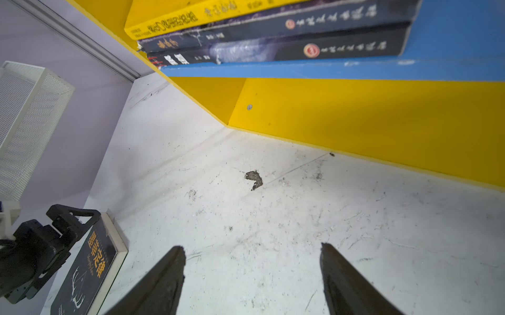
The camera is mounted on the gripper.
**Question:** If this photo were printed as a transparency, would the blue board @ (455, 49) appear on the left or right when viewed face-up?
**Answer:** right

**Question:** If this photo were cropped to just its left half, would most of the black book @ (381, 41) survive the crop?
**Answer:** no

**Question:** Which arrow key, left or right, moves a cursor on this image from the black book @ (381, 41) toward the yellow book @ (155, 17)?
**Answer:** left

